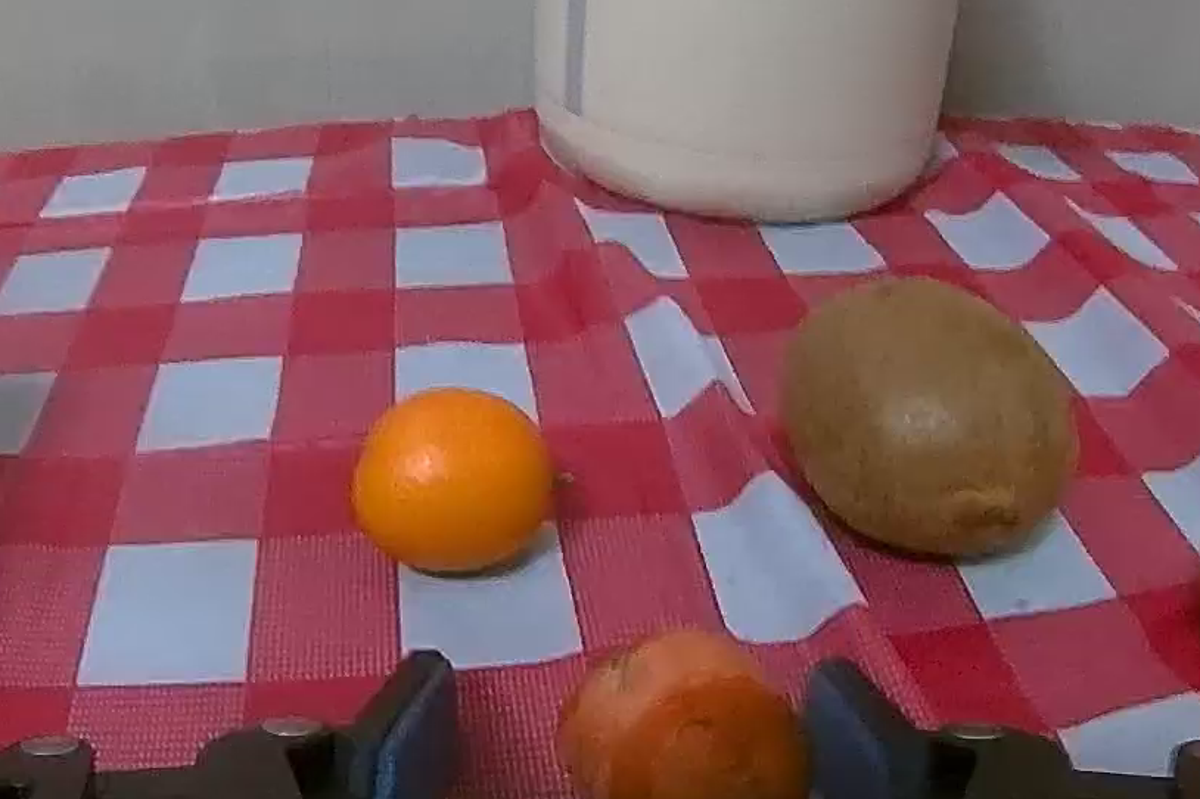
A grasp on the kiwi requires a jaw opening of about 2.2 inches.
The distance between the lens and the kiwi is 7.1 inches.
